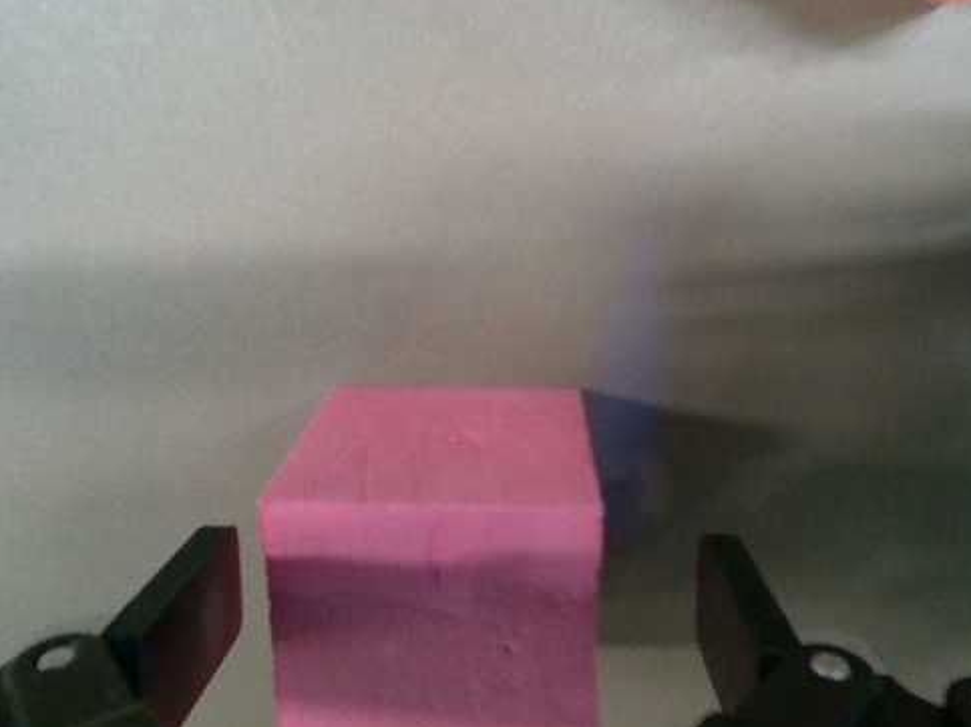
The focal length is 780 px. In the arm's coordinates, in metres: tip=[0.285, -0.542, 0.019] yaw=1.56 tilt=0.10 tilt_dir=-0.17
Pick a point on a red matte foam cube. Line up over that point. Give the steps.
Red matte foam cube: at (435, 561)
Where the gripper would land: (470, 573)
Error right in the image: about -0.002 m
Error up in the image: about 0.023 m
Image right, in the arm's axes = (cos(yaw), sin(yaw)) = (cos(1.56), sin(1.56)) = (0.011, 1.000)
Image up, in the arm's axes = (-sin(yaw), cos(yaw)) = (-1.000, 0.011)
Move = error right * image right + error up * image up = -0.002 * (0.011, 1.000) + 0.023 * (-1.000, 0.011) = (-0.023, -0.002) m
Target = tip + move = (0.285, -0.542) + (-0.023, -0.002) = (0.262, -0.544) m
Length of the move = sqrt((-0.023)^2 + (-0.002)^2) = 0.023 m
Lined up before the move (within 0.02 m)? 0.023 >= 0.02, so no
